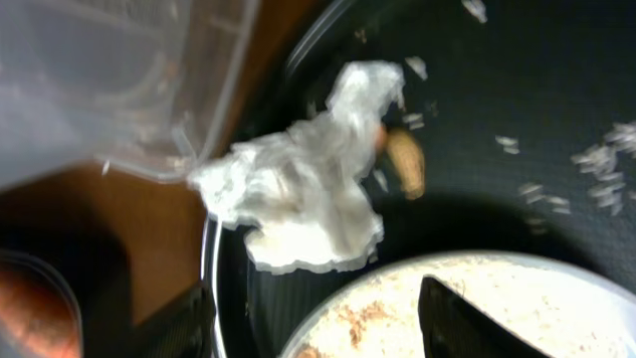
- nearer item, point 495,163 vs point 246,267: point 495,163
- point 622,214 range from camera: 13.2 centimetres
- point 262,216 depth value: 12.7 centimetres
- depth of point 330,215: 12.3 centimetres
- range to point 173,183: 15.7 centimetres
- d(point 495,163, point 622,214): 5.6 centimetres
